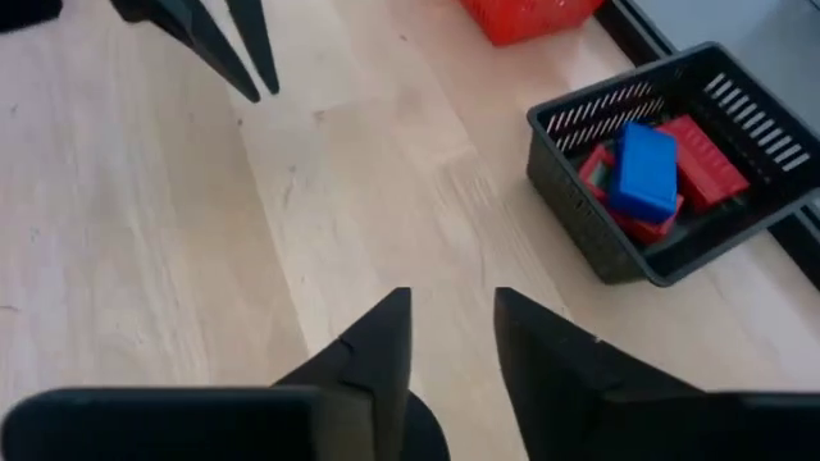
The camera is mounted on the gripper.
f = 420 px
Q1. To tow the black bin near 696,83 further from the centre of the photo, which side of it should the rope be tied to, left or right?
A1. right

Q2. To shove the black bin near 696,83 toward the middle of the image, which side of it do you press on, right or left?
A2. right

